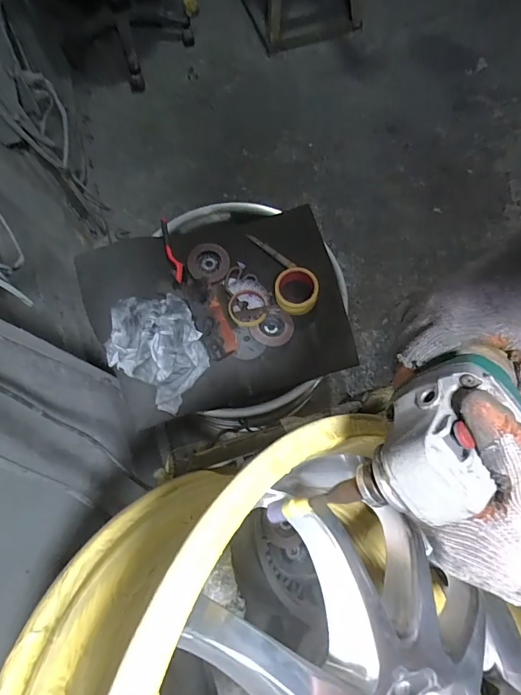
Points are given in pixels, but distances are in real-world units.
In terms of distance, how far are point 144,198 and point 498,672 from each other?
1411mm

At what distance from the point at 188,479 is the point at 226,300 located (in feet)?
1.491

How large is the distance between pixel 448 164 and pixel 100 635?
5.209 feet

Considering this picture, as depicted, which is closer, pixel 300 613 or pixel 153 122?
pixel 300 613

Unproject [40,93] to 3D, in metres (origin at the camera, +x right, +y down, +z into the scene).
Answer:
(-0.541, -0.622, 0.952)

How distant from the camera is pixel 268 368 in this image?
807mm

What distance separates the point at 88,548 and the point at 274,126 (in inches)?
57.22

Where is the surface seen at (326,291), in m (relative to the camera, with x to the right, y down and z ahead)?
(0.137, -0.115, 0.801)

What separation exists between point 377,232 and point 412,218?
133 millimetres

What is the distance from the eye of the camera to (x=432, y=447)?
0.208m

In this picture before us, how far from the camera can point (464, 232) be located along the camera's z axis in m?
1.271

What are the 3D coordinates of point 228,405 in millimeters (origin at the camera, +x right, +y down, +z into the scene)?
(-65, 120, 796)

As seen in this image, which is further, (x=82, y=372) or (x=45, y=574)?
(x=82, y=372)

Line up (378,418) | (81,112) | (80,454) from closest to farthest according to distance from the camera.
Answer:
(378,418)
(80,454)
(81,112)

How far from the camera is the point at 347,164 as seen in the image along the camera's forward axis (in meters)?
1.354

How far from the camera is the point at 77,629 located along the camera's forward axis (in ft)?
0.978

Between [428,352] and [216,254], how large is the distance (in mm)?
658

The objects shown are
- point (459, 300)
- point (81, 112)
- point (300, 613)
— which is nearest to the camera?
point (459, 300)

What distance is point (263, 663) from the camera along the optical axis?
22.5cm

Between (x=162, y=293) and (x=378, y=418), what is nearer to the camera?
(x=378, y=418)

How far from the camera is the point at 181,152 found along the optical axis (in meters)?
1.361

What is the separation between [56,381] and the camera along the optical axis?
0.650 m

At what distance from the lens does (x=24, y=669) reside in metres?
0.295
